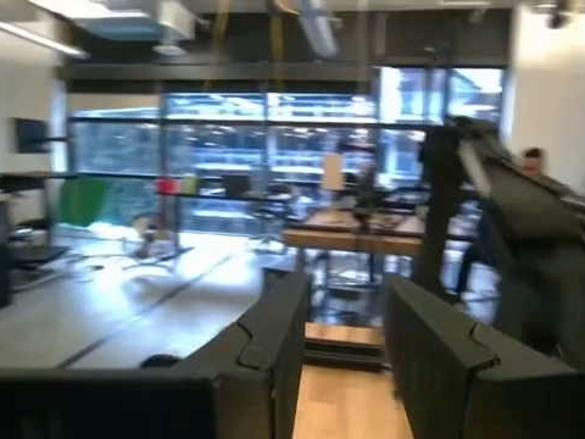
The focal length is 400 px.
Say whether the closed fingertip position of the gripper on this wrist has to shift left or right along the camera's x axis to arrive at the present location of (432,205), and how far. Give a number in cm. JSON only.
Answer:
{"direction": "right", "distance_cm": 19.5}

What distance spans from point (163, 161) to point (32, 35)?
69.50 inches

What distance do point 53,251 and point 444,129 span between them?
3959mm

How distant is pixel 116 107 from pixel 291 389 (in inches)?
209.52

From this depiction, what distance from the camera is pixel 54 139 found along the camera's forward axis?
12.186 ft

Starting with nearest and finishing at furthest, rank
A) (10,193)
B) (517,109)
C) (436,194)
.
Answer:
(436,194), (10,193), (517,109)

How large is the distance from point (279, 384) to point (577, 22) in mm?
4710

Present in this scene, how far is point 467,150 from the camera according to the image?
44.9 cm

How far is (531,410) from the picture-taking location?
0.04 meters

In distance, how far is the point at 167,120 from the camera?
15.301ft

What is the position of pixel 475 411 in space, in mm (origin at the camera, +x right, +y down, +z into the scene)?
(28, 29, 57)

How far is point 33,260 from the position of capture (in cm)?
347.1

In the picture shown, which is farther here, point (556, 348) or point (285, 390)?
point (556, 348)

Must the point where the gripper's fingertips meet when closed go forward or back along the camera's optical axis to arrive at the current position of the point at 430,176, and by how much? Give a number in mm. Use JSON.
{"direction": "forward", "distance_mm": 464}

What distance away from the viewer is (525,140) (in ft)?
12.14

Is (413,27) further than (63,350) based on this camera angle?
Yes

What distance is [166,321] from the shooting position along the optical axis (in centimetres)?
281.2

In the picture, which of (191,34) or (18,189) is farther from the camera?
(191,34)

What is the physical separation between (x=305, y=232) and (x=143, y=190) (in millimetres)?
3402

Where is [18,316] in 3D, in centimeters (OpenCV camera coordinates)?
(-194.2, 69.0, 286.2)

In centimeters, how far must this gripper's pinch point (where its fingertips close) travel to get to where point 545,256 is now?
26.7

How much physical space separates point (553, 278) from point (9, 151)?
458.5cm

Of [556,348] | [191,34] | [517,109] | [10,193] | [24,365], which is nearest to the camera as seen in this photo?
[556,348]

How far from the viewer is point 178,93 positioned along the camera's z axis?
462.8 centimetres

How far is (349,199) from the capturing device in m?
2.61

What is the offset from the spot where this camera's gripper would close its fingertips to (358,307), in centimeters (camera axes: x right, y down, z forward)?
(44.1, 58.3, 256.8)

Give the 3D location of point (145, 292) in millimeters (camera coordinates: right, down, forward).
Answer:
(-1233, 612, 3372)
